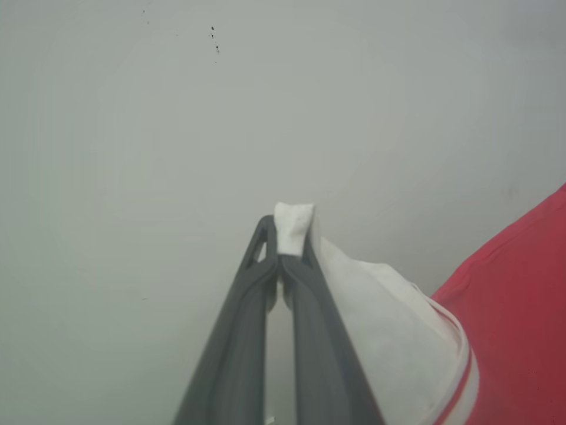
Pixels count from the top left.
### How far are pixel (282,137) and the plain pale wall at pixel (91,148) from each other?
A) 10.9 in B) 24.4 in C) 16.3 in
A

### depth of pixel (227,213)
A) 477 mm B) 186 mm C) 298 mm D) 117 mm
A

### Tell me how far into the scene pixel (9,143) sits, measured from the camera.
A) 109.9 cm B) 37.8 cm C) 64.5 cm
B

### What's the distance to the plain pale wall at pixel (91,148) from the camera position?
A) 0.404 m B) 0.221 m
A

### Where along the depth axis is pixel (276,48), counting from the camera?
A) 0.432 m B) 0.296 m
A

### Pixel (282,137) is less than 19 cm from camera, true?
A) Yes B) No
B

